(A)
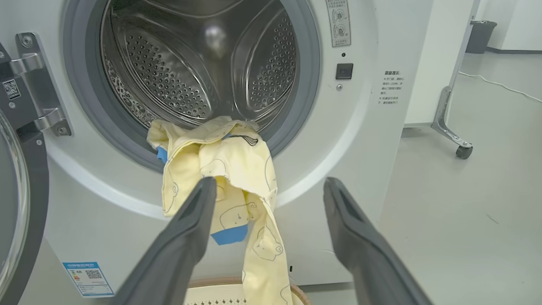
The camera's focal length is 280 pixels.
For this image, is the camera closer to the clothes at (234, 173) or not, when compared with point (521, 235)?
yes
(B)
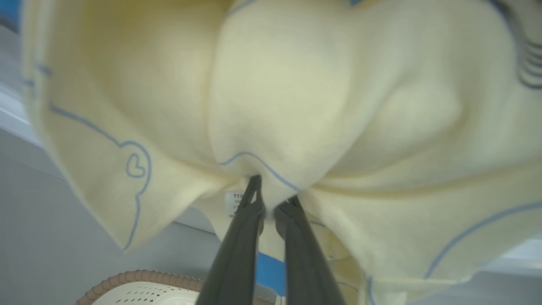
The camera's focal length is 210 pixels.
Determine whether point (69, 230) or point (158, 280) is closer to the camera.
Point (158, 280) is nearer the lens.
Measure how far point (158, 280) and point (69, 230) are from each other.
Estimated: 10.5 inches.
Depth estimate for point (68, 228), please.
Estimated at 13.0 inches.
